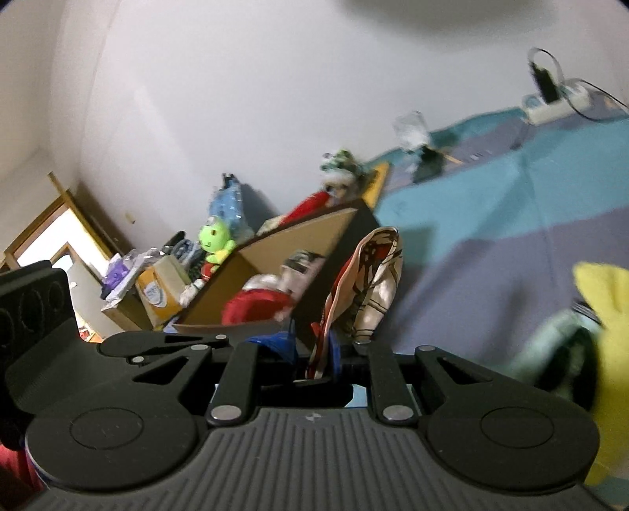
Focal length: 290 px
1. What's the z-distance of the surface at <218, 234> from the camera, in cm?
Estimated at 86.2 cm.
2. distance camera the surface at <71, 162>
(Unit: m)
The surface at <71, 162> sits about 1.527 m away.
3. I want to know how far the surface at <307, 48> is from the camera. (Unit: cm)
Roughly 59.5 cm.
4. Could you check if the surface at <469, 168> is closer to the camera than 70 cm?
yes
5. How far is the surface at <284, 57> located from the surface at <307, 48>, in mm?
72 mm or so.
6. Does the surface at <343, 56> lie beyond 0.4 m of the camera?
yes
